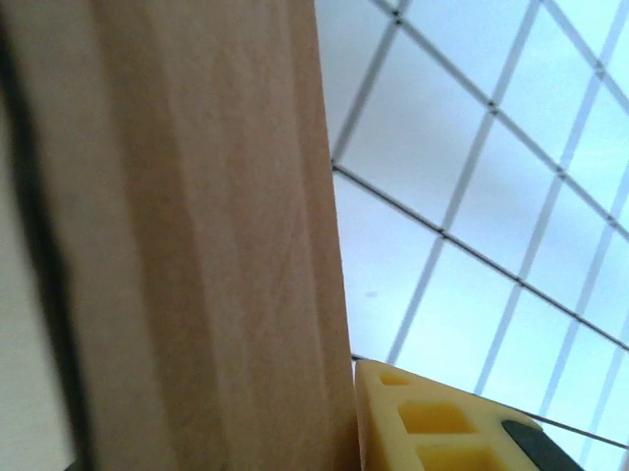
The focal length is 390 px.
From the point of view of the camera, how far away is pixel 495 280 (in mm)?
302

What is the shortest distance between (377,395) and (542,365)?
34.2cm

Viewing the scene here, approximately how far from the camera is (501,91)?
0.28 meters

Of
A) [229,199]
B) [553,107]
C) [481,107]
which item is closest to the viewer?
[229,199]

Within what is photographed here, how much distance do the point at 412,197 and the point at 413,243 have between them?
0.03m

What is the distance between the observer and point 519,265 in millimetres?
313

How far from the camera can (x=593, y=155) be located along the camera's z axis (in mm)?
344

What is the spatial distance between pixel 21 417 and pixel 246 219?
17.4 cm

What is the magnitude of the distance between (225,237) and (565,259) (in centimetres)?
36.9

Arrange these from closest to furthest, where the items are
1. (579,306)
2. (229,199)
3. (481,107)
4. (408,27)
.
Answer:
(229,199)
(408,27)
(481,107)
(579,306)

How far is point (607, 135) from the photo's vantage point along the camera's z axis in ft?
1.15

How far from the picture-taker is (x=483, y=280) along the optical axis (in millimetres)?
295

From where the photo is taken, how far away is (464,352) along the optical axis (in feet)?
0.97

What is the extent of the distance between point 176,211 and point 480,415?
6.1cm

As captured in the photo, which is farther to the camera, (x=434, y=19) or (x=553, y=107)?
(x=553, y=107)

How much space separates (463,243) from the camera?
28.0 cm

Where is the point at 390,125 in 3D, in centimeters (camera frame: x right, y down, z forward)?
(4.7, -7.1, 23.9)

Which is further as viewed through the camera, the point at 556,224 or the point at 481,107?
the point at 556,224

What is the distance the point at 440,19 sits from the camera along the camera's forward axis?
0.811ft

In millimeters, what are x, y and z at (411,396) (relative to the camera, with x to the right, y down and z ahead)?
(19, 30, 74)

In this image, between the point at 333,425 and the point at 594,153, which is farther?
the point at 594,153

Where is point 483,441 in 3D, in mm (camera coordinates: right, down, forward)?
(27, 32, 61)
